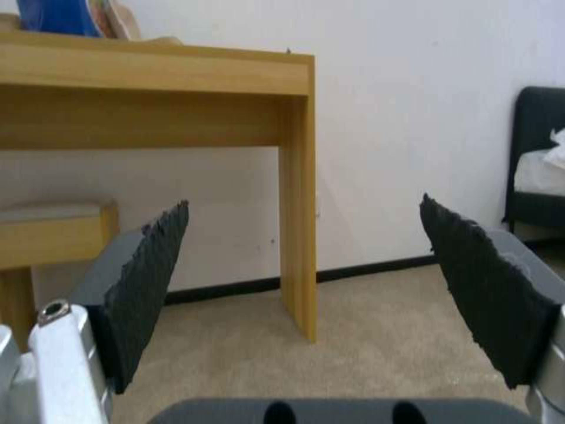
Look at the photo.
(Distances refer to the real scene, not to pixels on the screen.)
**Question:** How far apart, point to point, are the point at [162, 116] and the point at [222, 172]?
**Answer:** 0.323 m

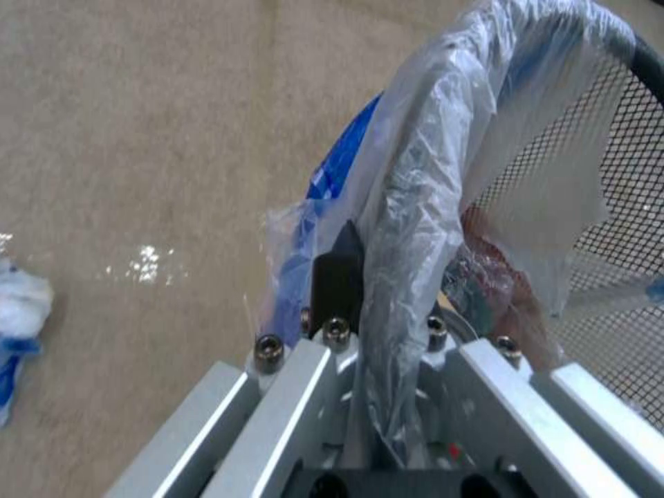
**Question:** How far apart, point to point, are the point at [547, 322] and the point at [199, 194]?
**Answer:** 0.506 m

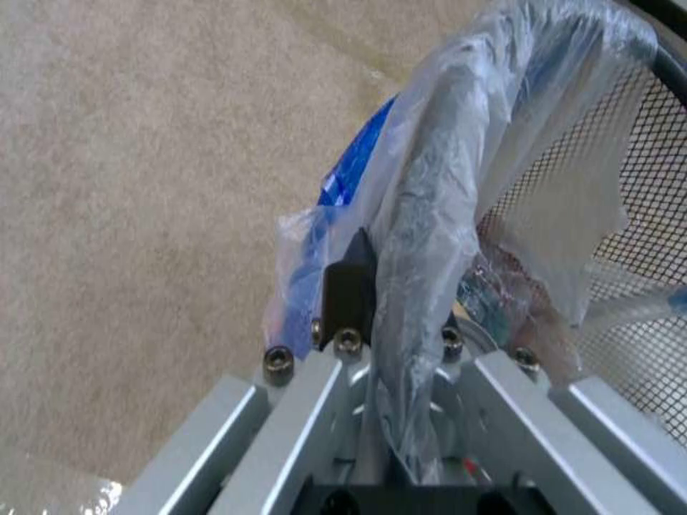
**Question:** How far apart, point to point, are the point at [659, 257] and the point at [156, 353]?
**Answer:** 0.434 m

